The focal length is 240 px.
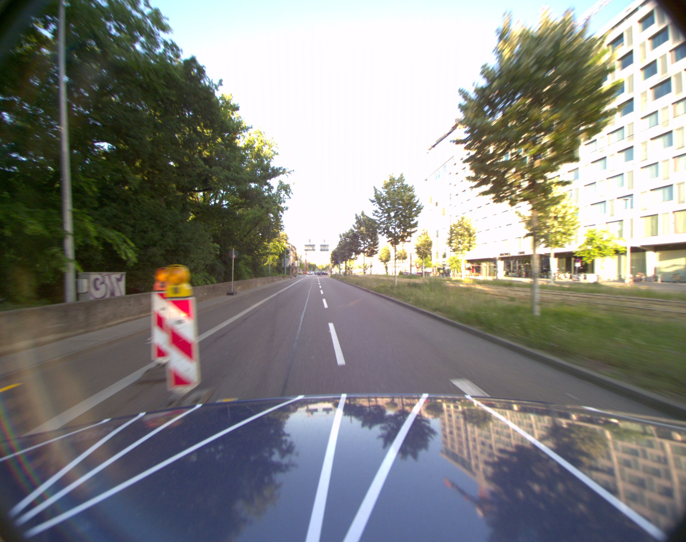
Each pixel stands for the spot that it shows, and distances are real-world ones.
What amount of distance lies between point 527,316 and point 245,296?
1469 cm

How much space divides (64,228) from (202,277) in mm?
6715

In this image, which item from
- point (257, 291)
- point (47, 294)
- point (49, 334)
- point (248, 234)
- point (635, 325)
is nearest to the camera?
point (49, 334)

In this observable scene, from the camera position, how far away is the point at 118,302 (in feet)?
22.7

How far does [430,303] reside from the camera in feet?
29.2

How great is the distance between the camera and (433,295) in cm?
1072

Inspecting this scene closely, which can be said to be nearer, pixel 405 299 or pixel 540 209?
pixel 540 209

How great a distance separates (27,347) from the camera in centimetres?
470

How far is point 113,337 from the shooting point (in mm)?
6215

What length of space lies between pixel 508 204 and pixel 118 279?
12.1 metres

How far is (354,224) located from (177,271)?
56.7 feet

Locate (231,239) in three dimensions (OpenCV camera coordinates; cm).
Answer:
(-920, -282, 1962)

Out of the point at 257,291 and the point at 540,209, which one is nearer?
the point at 540,209

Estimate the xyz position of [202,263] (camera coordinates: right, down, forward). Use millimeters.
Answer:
(-7474, -534, 12642)

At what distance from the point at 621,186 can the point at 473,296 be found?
115 ft

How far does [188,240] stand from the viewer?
10.3 m

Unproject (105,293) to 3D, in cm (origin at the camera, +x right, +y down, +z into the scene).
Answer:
(-760, 62, 768)

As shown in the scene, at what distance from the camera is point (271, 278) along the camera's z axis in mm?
30084

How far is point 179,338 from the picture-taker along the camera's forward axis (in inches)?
103

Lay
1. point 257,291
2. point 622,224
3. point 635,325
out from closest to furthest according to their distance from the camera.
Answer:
point 635,325 → point 257,291 → point 622,224

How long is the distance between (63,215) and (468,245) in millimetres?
28731

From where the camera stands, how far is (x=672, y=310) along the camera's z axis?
800 centimetres

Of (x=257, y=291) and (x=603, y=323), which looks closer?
(x=603, y=323)
